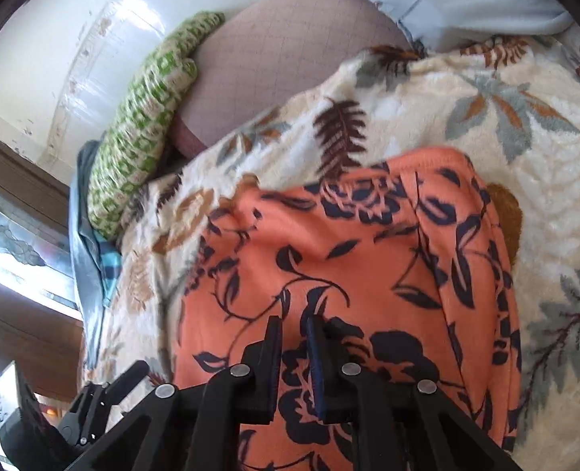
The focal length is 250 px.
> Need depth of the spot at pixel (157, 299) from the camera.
approximately 11.8 inches
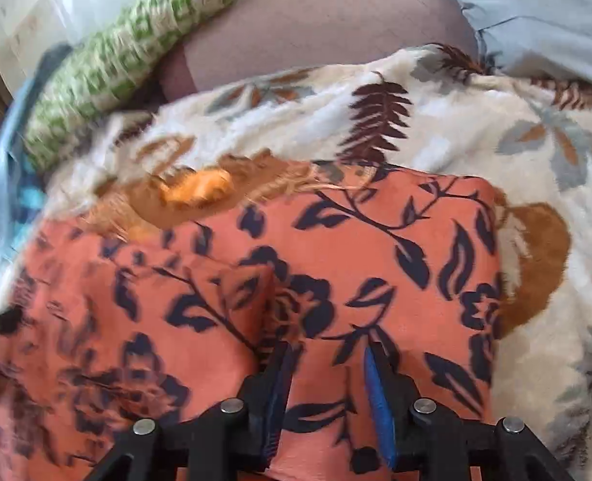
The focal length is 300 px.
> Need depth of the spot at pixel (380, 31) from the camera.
approximately 13.0 inches
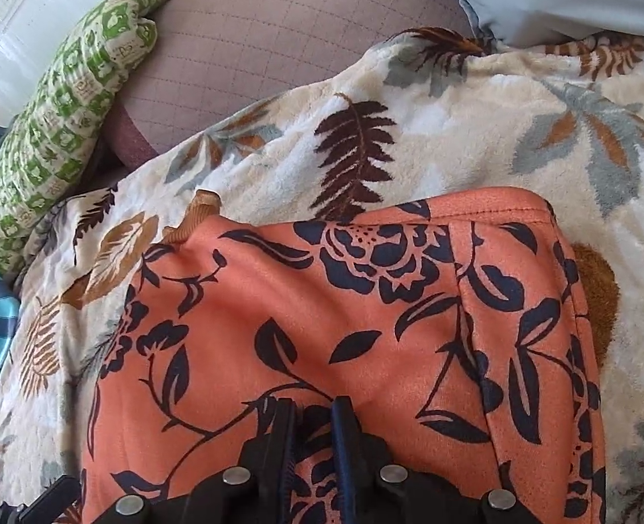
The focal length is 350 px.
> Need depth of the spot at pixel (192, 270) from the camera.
approximately 7.4 inches
